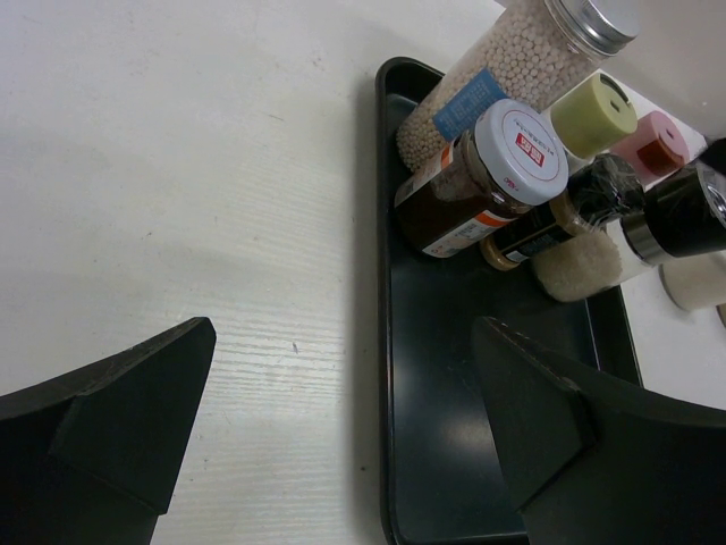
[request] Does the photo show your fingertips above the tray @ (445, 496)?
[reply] Yes
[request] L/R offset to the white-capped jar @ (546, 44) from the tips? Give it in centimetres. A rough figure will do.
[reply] Right by 10cm
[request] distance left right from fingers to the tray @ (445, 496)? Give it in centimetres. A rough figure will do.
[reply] Right by 6cm
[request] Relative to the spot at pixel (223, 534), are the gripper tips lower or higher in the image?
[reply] Higher
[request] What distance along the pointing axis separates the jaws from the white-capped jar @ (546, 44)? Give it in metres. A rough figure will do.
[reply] About 0.15m
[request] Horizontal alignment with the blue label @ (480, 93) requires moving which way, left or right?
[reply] Right
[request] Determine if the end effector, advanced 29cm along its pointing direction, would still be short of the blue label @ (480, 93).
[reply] No
